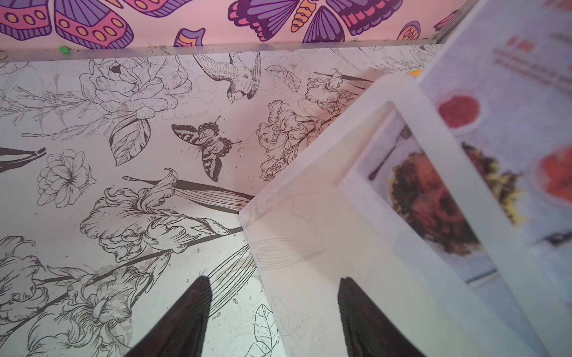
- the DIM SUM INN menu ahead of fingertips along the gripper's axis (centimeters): 0.8
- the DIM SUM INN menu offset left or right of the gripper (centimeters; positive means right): 7.2
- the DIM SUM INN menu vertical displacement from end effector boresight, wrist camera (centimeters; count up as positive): 8.3
